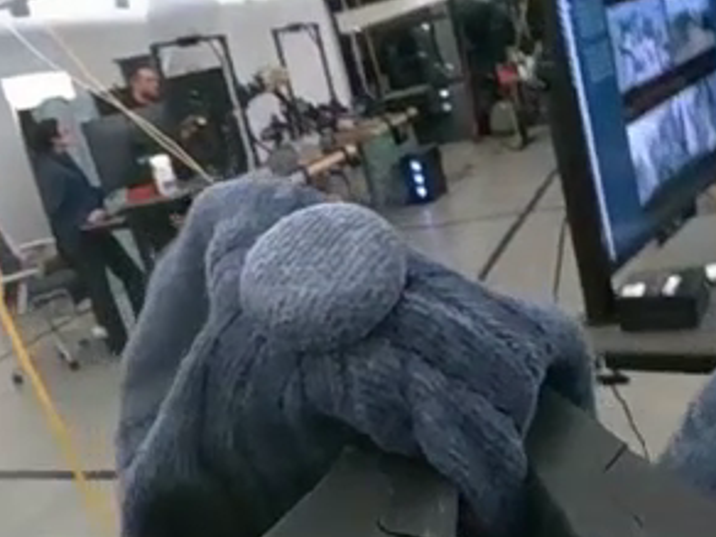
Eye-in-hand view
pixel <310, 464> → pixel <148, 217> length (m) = 5.10
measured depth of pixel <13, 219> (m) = 5.74
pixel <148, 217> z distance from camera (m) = 5.01
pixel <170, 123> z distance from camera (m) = 5.21
